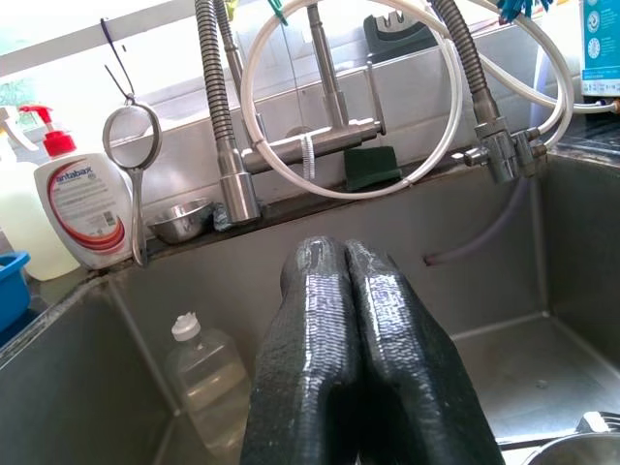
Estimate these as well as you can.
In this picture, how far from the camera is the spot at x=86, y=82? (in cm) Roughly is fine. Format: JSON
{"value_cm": 51}
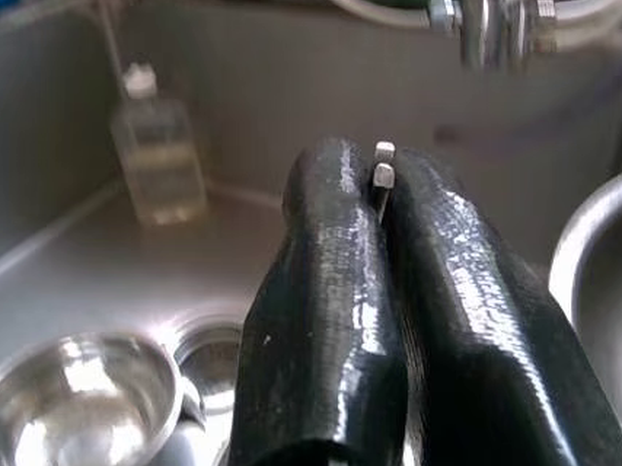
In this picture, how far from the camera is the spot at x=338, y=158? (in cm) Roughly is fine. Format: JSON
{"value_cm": 8}
